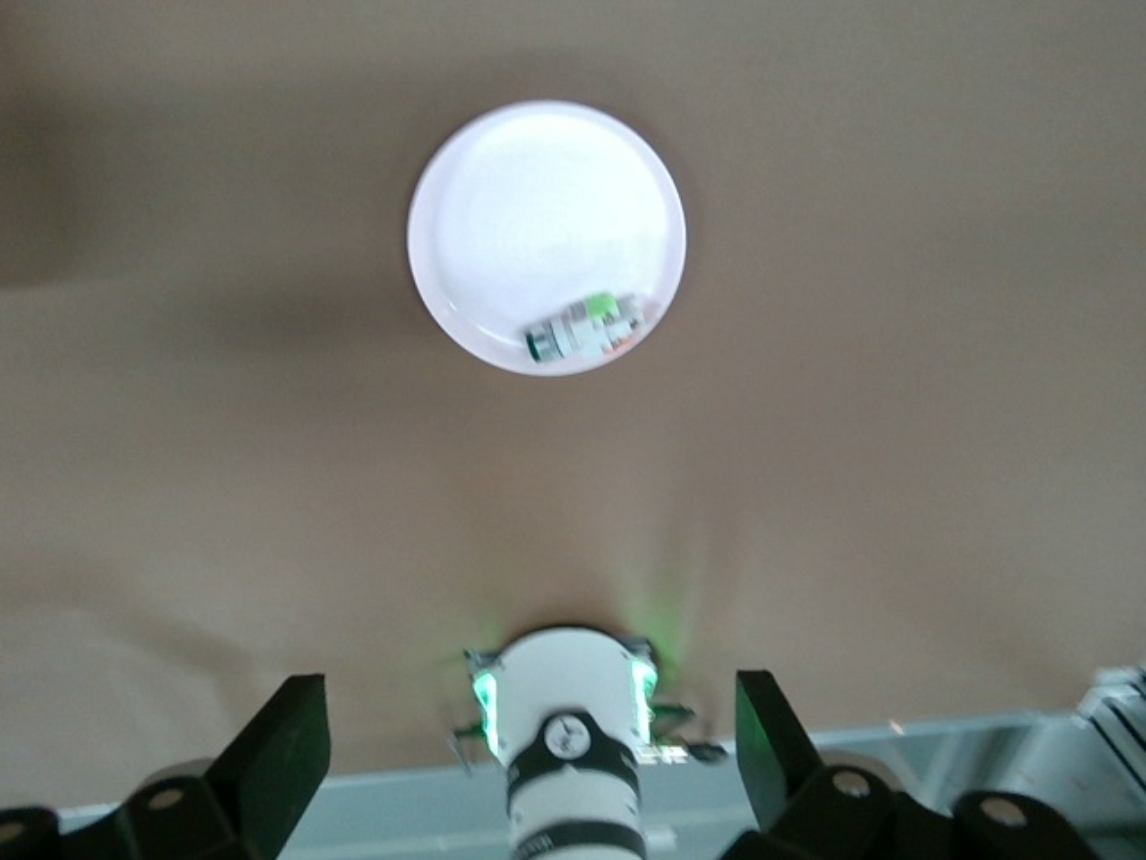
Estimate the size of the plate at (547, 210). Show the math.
Physical span ~ 18.5 cm
Edge pixels: (407, 238), (684, 238)
Span in pixels = 684 - 407 = 277 px
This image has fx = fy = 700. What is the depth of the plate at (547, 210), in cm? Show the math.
Depth = focal length * physical span / span in pixels = 700 * 18.5 / 277 = 46.8 cm
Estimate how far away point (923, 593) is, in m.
0.71
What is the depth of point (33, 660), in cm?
66.8
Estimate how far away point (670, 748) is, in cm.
80.1
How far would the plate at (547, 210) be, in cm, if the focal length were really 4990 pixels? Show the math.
Depth = focal length * physical span / span in pixels = 4990 * 18.5 / 277 = 333.3 cm
